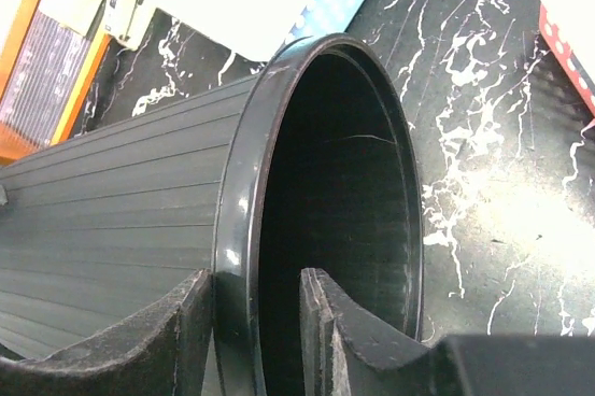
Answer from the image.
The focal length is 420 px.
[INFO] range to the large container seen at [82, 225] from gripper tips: 4.2 inches.
